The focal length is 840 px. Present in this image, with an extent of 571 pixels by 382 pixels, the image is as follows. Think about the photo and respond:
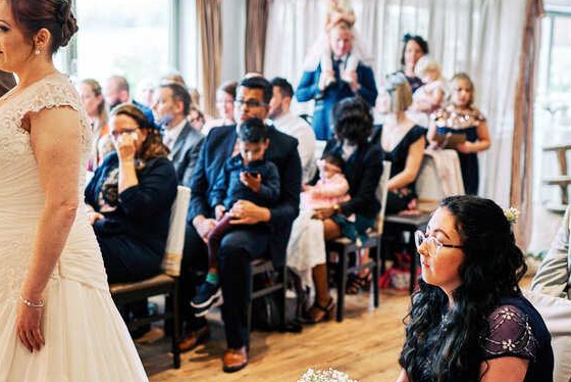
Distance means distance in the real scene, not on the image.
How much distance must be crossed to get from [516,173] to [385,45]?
239 centimetres

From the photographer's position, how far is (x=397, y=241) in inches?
240

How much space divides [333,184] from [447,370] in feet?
10.6

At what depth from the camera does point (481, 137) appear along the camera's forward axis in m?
6.52

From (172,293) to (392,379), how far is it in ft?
3.84

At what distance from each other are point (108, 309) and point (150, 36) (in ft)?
23.1

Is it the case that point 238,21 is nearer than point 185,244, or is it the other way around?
point 185,244

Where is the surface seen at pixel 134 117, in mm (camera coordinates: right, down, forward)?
(-731, -351, 4056)

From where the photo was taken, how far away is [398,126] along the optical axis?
609 centimetres

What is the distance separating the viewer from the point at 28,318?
2165 mm

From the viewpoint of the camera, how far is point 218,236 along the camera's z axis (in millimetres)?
4517

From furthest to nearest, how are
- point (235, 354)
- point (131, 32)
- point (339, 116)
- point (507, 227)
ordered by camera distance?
point (131, 32), point (339, 116), point (235, 354), point (507, 227)

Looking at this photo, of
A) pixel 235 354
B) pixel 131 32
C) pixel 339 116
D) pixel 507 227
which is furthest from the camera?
pixel 131 32

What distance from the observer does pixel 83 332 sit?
7.35ft

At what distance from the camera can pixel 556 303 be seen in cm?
235

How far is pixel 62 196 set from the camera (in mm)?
2146

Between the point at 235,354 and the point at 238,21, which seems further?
the point at 238,21

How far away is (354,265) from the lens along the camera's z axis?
5.75 meters

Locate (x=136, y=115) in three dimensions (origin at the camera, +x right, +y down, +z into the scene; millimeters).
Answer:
(-722, -361, 4065)

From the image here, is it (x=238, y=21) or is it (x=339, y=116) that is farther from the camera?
(x=238, y=21)

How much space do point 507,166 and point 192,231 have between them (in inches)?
126

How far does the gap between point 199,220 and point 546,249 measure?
3772 mm

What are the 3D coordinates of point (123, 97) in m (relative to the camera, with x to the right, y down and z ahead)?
(-1.24, -0.71, 6.43)
